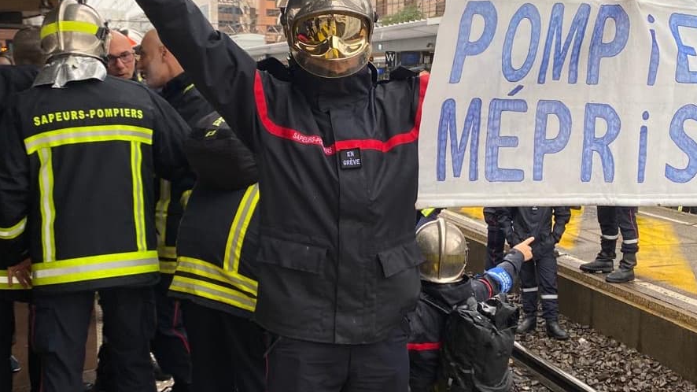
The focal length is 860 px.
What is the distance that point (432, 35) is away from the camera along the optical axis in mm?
32712

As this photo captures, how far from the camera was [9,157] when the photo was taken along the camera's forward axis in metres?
3.69

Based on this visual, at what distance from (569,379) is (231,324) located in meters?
4.33

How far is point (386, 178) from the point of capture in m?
2.93

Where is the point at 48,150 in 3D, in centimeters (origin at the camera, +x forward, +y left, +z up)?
(370, 130, 19)

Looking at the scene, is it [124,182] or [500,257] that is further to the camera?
[500,257]

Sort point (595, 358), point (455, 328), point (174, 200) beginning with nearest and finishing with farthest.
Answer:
point (455, 328) < point (174, 200) < point (595, 358)

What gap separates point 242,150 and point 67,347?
3.83ft

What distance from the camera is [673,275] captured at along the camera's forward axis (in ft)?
31.1

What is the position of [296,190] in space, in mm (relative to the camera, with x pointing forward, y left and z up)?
(2878, 176, 17)

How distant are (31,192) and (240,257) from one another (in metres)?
0.97

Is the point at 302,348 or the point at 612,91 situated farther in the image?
the point at 612,91

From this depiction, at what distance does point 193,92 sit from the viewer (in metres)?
4.32

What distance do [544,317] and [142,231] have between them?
584 cm

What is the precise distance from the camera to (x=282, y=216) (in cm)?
289

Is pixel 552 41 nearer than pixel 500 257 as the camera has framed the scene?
Yes

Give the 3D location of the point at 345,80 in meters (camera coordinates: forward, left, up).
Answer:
(2.93, 0.01, 0.39)

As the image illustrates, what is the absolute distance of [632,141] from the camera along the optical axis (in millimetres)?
3870

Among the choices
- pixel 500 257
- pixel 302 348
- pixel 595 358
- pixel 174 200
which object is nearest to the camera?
pixel 302 348

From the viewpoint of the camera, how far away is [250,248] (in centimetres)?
306

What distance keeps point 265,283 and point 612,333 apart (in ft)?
21.9

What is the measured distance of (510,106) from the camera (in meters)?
3.68

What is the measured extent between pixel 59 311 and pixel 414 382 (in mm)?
1576
